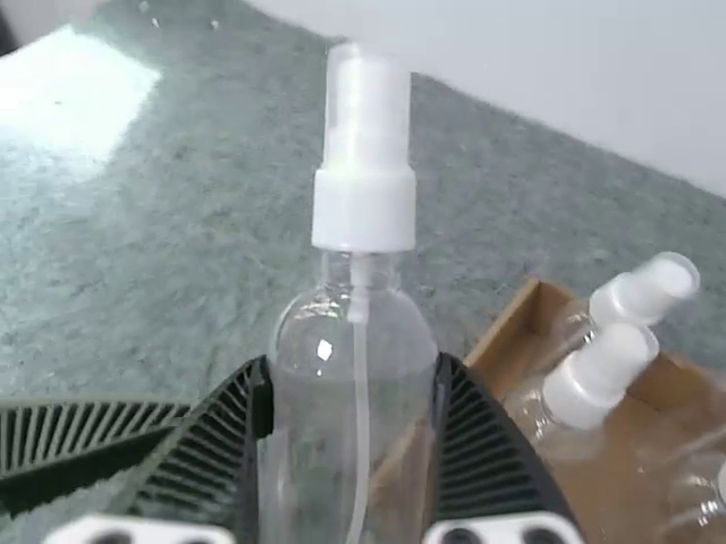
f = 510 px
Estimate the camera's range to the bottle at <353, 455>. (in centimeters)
12.3 cm from the camera.
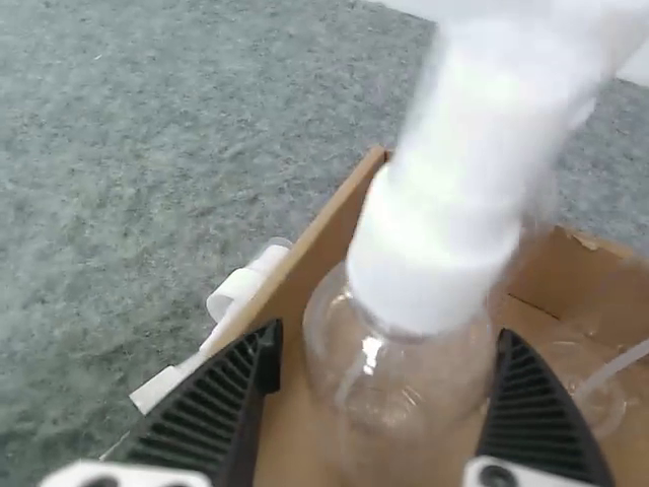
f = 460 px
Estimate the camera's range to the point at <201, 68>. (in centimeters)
28.7 cm from the camera.
